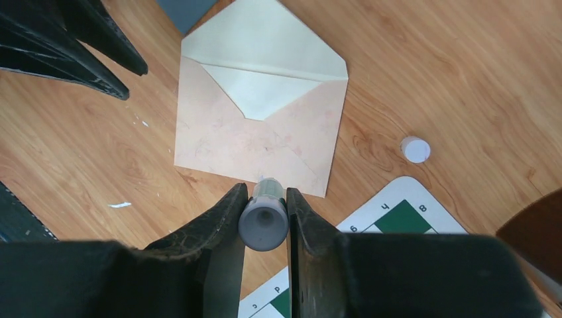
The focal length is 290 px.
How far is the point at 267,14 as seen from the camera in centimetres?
25.1

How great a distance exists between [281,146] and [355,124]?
0.07 metres

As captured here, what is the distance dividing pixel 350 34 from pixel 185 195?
0.23 meters

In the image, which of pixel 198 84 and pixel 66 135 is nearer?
pixel 198 84

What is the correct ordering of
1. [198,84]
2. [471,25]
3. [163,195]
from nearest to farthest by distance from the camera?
1. [471,25]
2. [198,84]
3. [163,195]

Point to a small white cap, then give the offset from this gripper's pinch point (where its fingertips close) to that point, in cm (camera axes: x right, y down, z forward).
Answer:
(416,149), offset (11.9, -2.5, 8.2)

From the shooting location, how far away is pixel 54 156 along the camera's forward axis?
0.34 meters

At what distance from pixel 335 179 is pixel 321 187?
1.5 centimetres

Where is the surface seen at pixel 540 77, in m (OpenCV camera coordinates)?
(0.205, -0.063, 0.220)

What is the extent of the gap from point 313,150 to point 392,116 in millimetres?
76

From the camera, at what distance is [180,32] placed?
0.27 meters

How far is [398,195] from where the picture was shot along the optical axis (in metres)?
0.26

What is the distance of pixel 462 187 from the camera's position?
0.820 feet

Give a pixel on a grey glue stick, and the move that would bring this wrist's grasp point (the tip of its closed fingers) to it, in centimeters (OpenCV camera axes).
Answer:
(263, 226), offset (0.0, 0.9, -3.7)

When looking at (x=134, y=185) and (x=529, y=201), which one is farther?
(x=134, y=185)

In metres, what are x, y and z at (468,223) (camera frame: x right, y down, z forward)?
(0.173, 0.060, 0.255)

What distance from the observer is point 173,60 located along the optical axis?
0.915 feet

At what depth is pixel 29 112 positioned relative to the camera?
13.00 inches

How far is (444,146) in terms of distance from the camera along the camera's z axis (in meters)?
0.24
